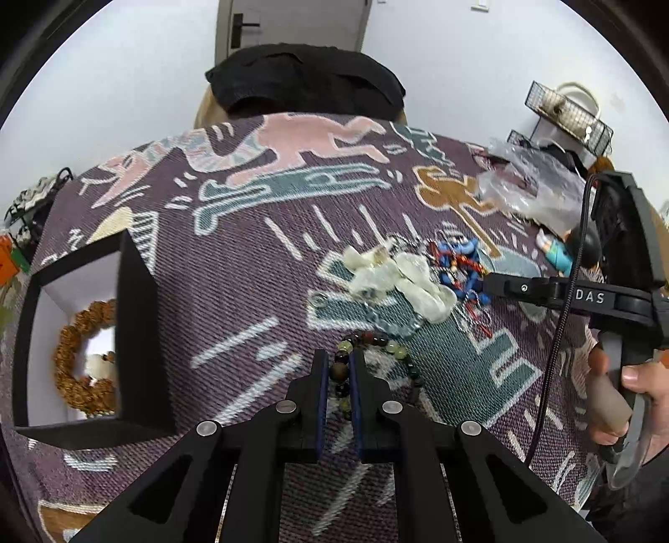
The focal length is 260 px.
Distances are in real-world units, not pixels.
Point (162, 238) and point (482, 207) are 38.9 centimeters apart.
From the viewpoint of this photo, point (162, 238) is 19.1 centimeters away.
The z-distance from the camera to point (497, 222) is 29.5 centimeters.
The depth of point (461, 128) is 81.1 centimeters.
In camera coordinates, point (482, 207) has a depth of 30.9 centimeters.
